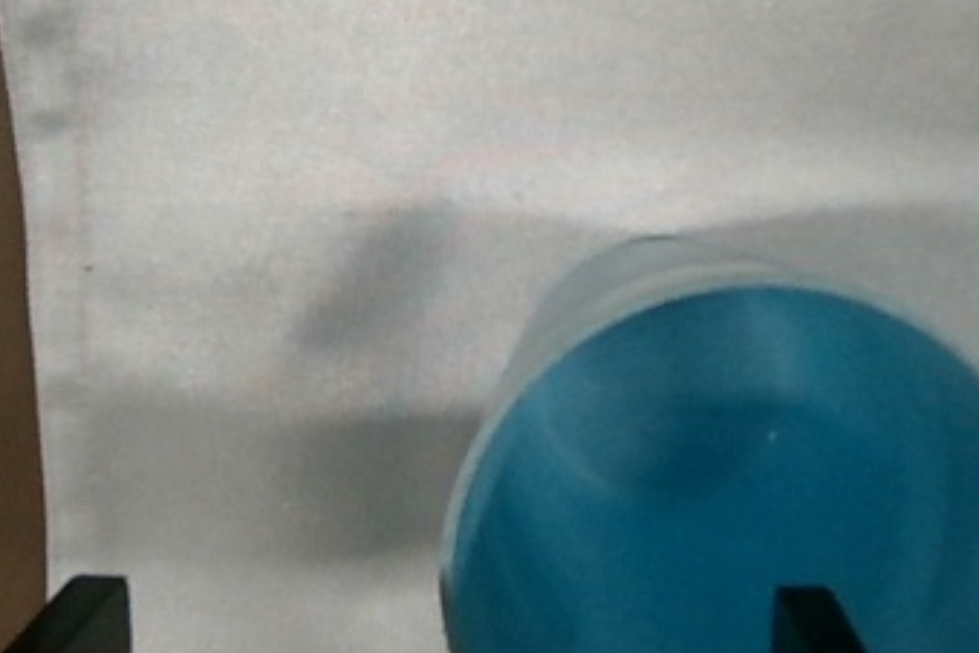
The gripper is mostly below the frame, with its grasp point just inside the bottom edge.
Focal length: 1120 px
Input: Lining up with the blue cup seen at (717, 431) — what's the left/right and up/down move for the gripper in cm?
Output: right by 4.7 cm / up by 1.7 cm
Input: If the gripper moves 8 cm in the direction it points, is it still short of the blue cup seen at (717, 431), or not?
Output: no
